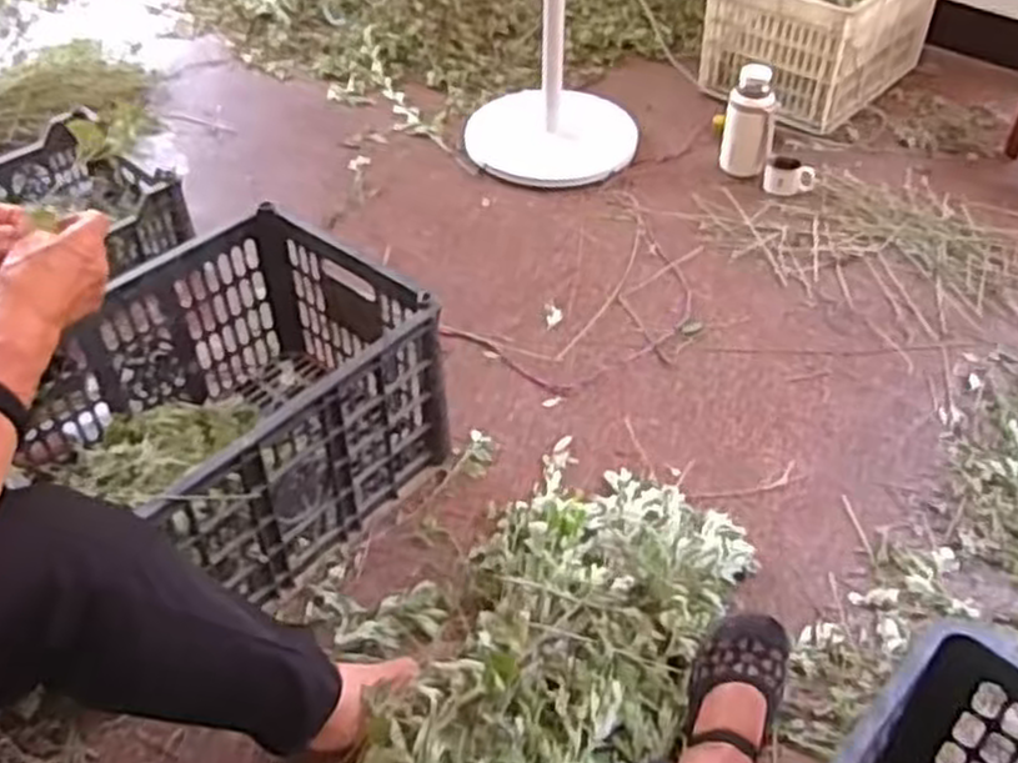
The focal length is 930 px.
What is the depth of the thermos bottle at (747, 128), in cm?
185.7
